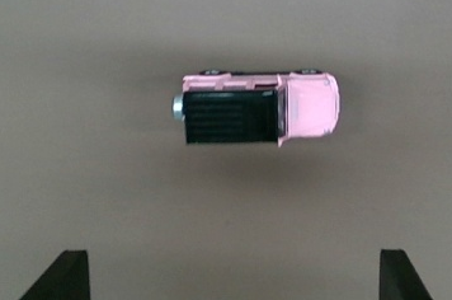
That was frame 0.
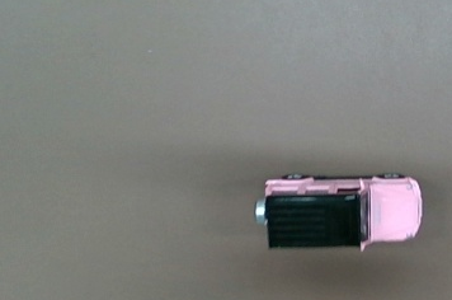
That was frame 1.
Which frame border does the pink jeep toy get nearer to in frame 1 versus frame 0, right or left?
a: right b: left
a
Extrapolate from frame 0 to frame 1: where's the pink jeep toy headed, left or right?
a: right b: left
a
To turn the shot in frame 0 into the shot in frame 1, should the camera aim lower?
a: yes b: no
b
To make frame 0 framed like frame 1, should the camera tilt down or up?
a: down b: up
b
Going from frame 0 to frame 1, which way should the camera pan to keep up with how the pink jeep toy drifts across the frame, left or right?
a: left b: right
b
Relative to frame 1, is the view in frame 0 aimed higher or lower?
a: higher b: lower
b
